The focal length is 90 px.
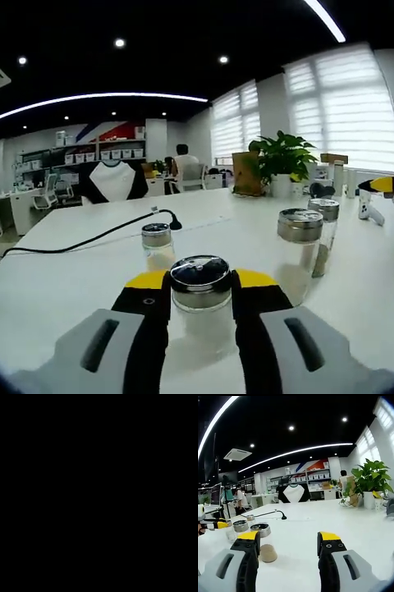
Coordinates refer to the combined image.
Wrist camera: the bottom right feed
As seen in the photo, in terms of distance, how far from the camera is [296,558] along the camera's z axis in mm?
209

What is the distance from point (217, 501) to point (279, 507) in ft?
2.308

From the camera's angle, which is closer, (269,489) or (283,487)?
(283,487)

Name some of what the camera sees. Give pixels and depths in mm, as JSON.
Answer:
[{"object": "counter", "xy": [322, 522], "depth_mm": 447}]

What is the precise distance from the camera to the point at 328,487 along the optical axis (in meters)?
2.720

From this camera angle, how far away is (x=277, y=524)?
492 millimetres

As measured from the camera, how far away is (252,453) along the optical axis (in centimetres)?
304.4

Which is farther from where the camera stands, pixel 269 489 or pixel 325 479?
pixel 269 489

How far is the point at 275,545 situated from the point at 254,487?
5.680 metres

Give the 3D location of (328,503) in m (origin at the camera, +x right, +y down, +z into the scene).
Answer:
(0.344, 0.100, 0.864)

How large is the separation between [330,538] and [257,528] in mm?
174

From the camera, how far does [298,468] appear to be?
17.364 feet

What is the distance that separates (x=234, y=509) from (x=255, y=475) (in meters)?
3.849

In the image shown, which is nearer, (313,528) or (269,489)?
(313,528)

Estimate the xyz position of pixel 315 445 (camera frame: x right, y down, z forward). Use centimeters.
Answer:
(98.1, -230.1, 355.8)

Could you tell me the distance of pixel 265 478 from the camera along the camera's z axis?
559.9cm

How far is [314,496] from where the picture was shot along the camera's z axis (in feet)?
12.261

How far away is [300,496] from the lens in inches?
49.35
